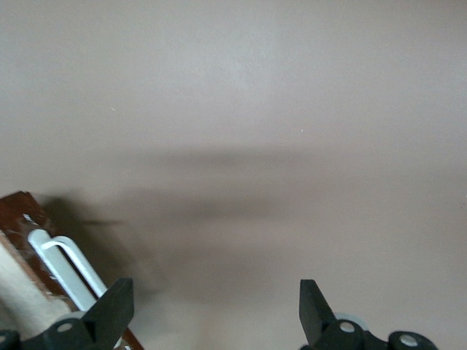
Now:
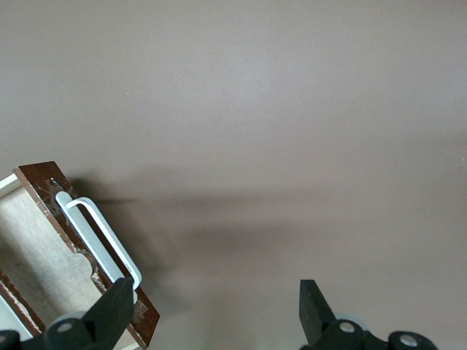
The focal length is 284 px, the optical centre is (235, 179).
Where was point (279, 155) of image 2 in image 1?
[277, 182]
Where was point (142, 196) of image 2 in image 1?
[128, 218]
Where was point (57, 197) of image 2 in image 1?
[31, 238]
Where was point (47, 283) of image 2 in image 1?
[21, 320]
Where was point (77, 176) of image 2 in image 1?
[56, 195]
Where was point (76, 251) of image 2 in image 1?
[52, 298]
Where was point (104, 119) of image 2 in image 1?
[87, 136]
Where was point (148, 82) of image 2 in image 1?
[136, 98]
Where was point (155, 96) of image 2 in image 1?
[143, 114]
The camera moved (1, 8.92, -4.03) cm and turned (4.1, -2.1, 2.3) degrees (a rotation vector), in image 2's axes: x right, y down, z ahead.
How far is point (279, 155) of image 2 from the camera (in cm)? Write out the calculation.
In image 1: (277, 182)
Lens distortion: small
Corrected for the turn = (277, 182) rotated by (-4.1, 2.1, -2.3) degrees = (288, 201)
Shift in y = 201 − 155 = 46 px
Pixels from centre = 201 − 179 = 22 px
Depth = (focal length × move down − pixels from centre × move ahead) / shift = (284 × 8.92 − 22 × (-4.03)) / 46 = (2533.28 − (-88.66)) / 46 = 2621.94 / 46 = 57.0 cm
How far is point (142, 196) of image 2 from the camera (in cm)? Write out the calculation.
In image 1: (128, 218)
Lens distortion: small
Corrected for the turn = (128, 218) rotated by (-4.1, 2.1, -2.3) degrees = (140, 242)
Shift in y = 242 − 196 = 46 px
Pixels from centre = 242 − 179 = 63 px
Depth = (focal length × move down − pixels from centre × move ahead) / shift = (284 × 8.92 − 63 × (-4.03)) / 46 = (2533.28 − (-253.89)) / 46 = 2787.17 / 46 = 60.6 cm
